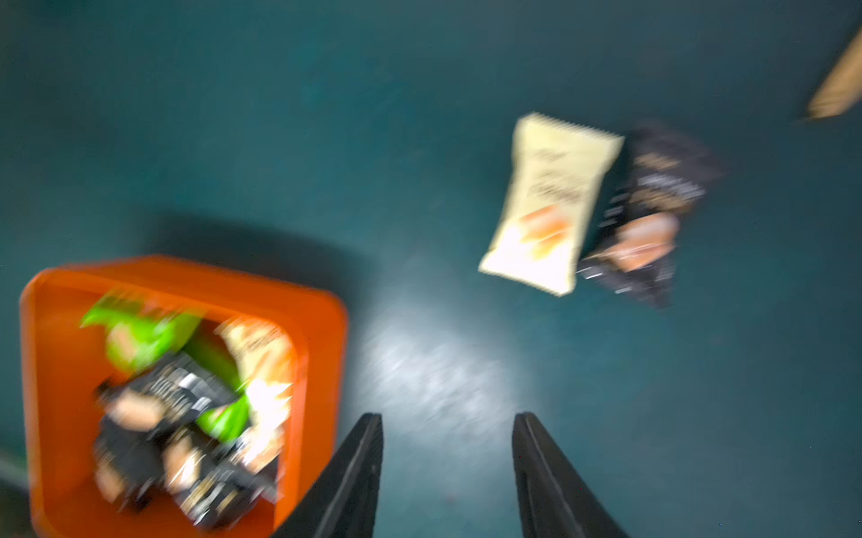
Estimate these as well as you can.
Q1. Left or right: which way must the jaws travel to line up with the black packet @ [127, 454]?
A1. left

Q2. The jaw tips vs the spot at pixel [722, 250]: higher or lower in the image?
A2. lower

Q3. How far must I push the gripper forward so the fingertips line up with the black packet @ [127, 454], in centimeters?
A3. ~6.8 centimeters

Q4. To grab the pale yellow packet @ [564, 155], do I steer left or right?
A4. right

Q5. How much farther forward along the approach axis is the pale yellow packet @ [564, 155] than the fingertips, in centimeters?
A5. ~12.6 centimeters

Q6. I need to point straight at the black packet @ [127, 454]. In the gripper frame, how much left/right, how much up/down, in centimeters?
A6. 21.4 centimeters to the left, then 11.5 centimeters down

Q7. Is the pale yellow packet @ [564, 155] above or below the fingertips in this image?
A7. above

